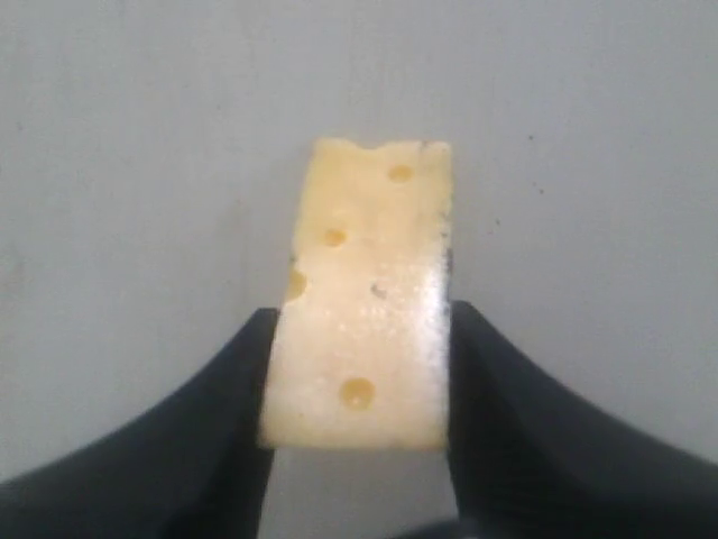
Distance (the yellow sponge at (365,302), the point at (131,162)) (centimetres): 7.6
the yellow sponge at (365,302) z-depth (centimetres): 10.8
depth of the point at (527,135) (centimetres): 13.5
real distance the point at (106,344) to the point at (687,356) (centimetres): 14.4
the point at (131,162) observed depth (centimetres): 14.3
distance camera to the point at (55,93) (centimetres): 14.4
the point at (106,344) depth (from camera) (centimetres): 14.3
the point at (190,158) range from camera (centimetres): 14.2
